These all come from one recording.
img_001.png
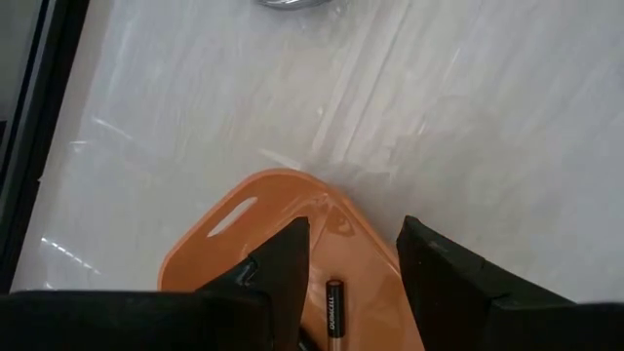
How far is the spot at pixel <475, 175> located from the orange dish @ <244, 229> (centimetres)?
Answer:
13
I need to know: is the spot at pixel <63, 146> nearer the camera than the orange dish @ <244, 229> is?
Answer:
No.
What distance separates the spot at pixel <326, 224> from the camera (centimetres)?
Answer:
18
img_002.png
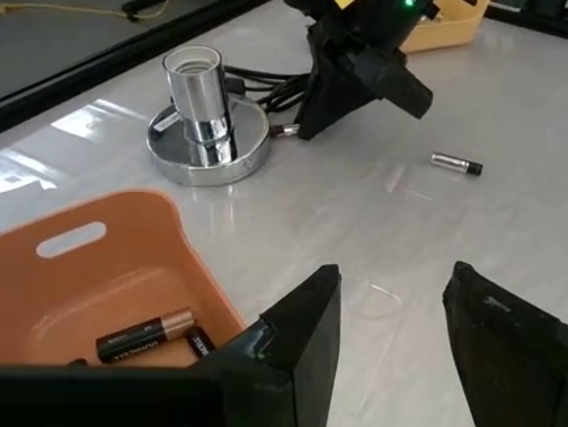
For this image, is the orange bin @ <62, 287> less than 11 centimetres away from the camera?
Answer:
No.
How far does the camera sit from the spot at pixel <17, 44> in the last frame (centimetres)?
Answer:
275
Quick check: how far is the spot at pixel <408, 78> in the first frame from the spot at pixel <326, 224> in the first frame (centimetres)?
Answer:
9
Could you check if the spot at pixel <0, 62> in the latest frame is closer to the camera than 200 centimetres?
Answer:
No.
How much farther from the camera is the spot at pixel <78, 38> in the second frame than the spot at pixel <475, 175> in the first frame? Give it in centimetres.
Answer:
264
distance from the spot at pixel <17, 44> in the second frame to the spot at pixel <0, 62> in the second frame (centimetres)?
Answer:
24
